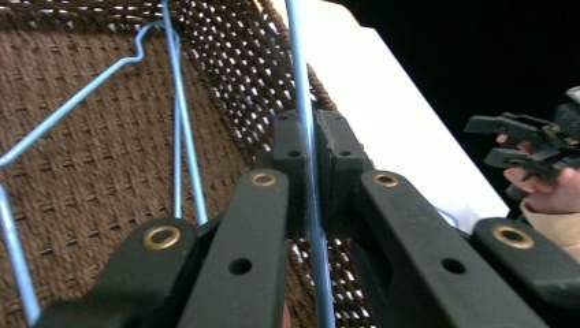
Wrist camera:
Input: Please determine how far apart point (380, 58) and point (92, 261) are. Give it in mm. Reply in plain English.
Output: Best guess: 635 mm.
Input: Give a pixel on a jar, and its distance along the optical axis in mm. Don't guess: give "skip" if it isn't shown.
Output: skip
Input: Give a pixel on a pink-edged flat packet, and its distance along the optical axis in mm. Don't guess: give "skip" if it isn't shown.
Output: skip
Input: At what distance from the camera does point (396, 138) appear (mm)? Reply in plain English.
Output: About 495 mm from the camera.
